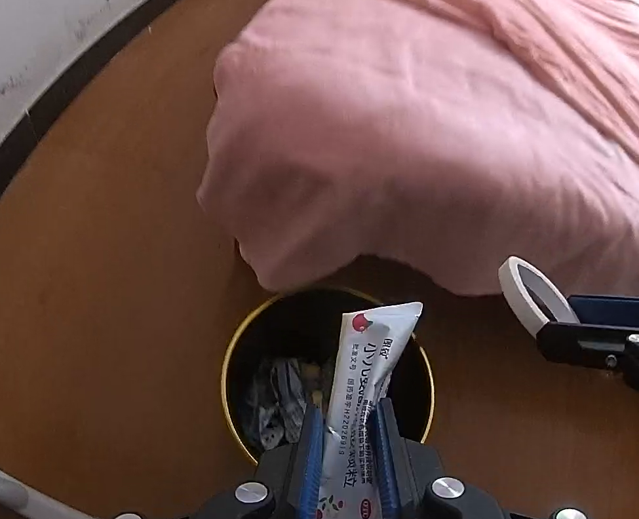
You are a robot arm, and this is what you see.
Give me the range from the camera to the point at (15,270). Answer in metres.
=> About 0.630 metres.
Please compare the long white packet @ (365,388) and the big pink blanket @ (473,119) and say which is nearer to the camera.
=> The long white packet.
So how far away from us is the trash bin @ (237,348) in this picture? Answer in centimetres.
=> About 43.7 centimetres.
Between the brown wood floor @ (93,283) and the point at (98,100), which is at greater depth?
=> The point at (98,100).
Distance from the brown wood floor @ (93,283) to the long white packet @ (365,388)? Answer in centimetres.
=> About 68.1 centimetres.
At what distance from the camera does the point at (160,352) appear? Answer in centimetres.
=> About 62.9 centimetres.
